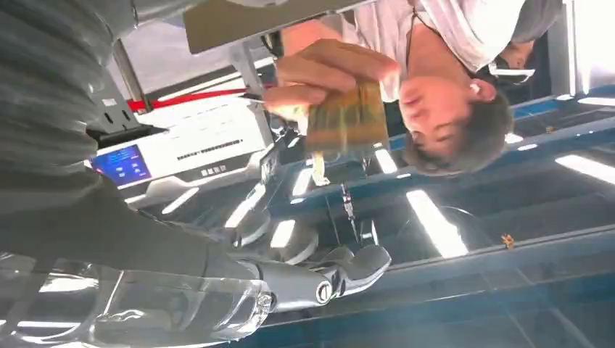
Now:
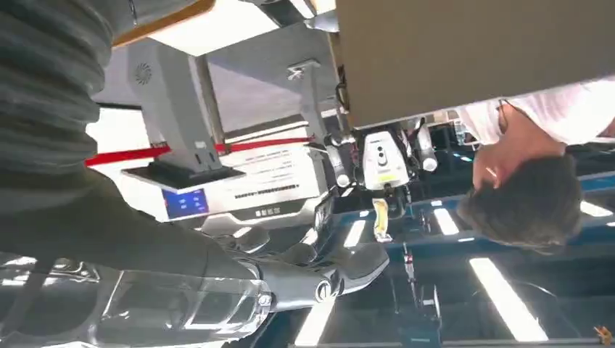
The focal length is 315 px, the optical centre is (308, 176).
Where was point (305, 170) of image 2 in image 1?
[247, 123]
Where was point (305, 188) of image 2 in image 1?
[249, 142]
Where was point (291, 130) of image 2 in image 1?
[227, 82]
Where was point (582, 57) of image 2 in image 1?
out of view
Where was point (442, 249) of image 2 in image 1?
[381, 187]
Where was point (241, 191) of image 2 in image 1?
[182, 151]
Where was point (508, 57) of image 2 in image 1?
out of view
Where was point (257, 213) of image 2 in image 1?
[203, 173]
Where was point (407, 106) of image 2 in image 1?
[243, 28]
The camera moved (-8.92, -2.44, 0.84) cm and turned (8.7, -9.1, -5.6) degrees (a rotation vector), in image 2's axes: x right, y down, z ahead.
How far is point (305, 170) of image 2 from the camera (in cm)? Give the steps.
Same point in image 1: (247, 123)
Lens distortion: small
Corrected for the turn = (247, 123) rotated by (-8.7, 9.1, 5.6) degrees = (301, 169)
Parallax in x = 301 − 305 = -4 px, too small to triangulate
Depth ≈ 753.6 cm
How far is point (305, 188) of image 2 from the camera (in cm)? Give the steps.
Same point in image 1: (249, 142)
Lens distortion: small
Corrected for the turn = (249, 142) rotated by (-8.7, 9.1, 5.6) degrees = (301, 187)
Parallax in x = 301 − 305 = -4 px, too small to triangulate
Depth ≈ 761.2 cm
